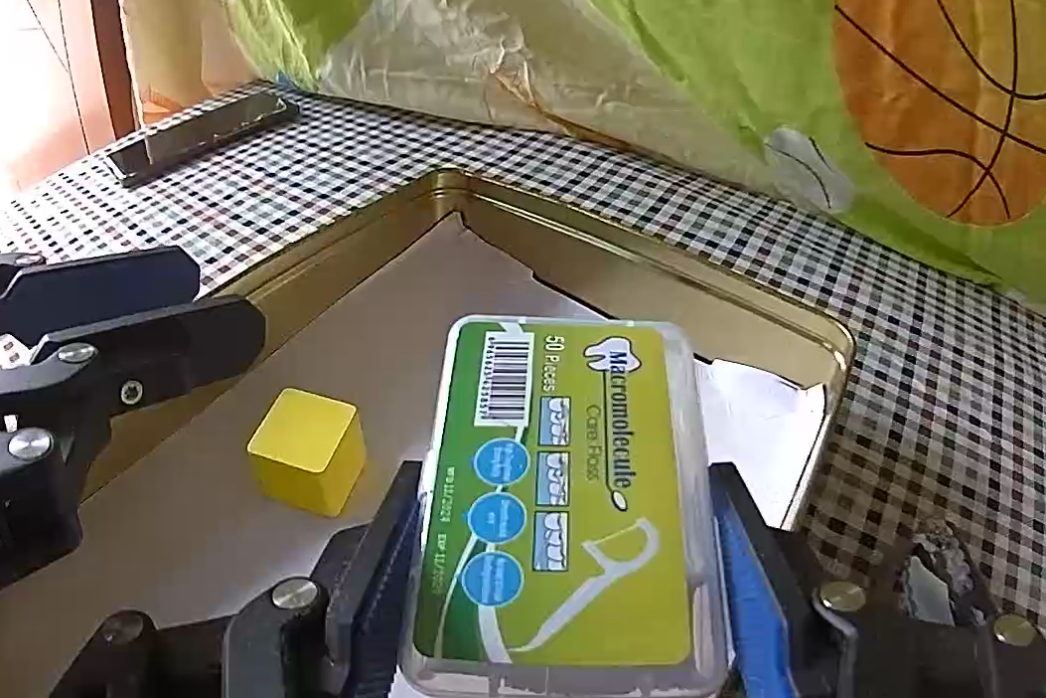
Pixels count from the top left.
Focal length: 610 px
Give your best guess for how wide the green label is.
1.6 inches.
